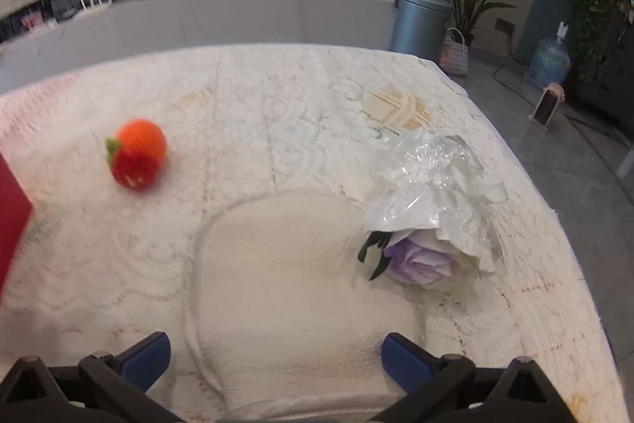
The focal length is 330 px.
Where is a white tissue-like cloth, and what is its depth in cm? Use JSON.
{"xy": [288, 327], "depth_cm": 16.4}
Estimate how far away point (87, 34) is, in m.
1.11
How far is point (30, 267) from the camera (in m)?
0.18
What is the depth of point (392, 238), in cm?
15.5
